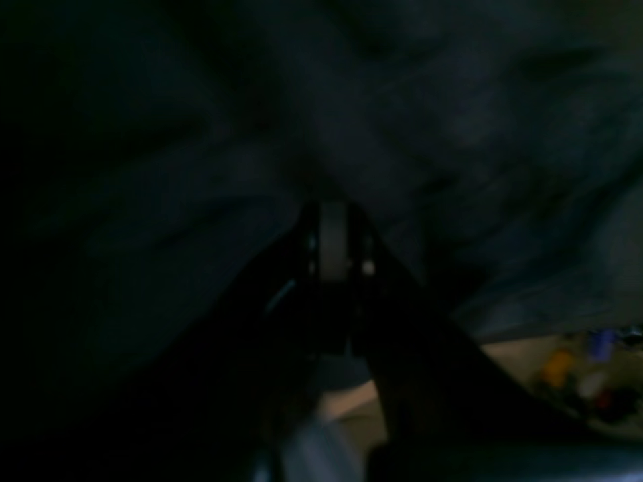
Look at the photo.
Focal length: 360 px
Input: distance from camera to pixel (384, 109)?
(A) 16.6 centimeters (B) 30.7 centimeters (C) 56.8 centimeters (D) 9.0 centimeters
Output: A
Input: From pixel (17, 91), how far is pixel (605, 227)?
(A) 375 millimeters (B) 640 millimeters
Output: A
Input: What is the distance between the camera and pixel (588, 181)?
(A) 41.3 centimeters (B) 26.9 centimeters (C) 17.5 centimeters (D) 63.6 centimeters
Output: B
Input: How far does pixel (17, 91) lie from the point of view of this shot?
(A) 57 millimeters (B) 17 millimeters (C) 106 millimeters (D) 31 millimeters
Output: C
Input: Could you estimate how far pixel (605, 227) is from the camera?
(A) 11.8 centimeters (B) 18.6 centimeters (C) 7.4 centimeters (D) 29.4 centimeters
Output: D
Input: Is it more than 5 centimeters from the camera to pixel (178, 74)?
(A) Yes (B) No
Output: A
